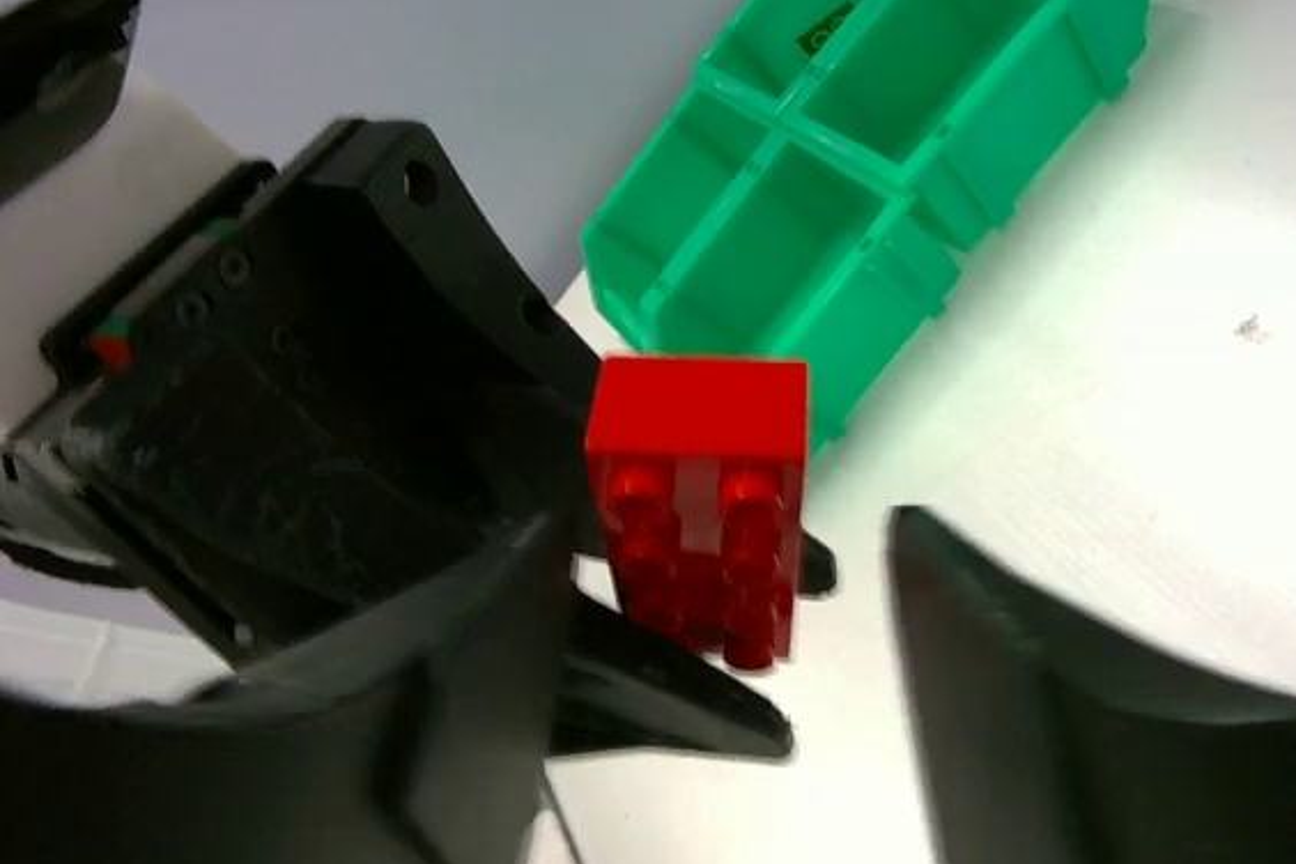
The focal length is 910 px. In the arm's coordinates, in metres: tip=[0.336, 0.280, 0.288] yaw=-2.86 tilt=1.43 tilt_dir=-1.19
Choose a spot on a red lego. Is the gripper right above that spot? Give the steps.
Red lego: pixel (697, 440)
Going straight down, the gripper lands at: (727, 522)
Offset right in the picture ~ 0.011 m (as if seen from straight overhead; perspective puts the point's pixel left of the landing spot)
Offset up in the picture ~ 0.003 m
Picture right, in the arm's axes = (cos(yaw), sin(yaw)) = (cos(-2.86), sin(-2.86)) = (-0.961, -0.278)
Picture up, in the arm's axes = (-sin(yaw), cos(yaw)) = (0.278, -0.961)
Move = offset right * picture right + offset up * picture up = 0.011 * (-0.961, -0.278) + 0.003 * (0.278, -0.961) = (-0.010, -0.006) m
Target = tip + move = (0.336, 0.280) + (-0.010, -0.006) = (0.326, 0.274) m
Length of the move = sqrt((-0.010)**2 + (-0.006)**2) = 0.012 m
Lined up (within 0.02 m)? 0.012 < 0.02, so yes
